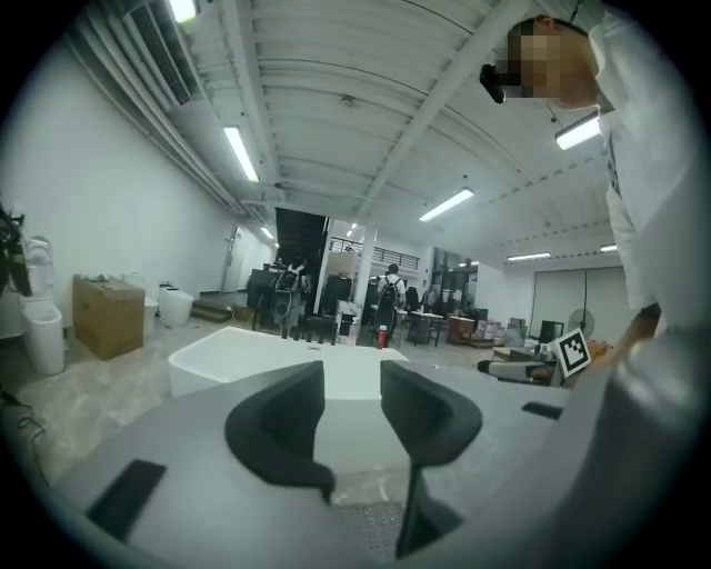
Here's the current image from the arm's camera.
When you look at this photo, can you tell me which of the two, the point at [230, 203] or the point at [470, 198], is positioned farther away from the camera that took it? the point at [230, 203]
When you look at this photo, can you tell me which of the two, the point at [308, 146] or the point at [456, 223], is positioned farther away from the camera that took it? the point at [456, 223]
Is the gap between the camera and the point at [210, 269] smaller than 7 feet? no
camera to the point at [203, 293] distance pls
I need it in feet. 10.9 feet
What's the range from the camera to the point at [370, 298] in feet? 13.3 feet
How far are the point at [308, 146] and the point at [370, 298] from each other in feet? 10.9 feet
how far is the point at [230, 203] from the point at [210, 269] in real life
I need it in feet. 5.5 feet
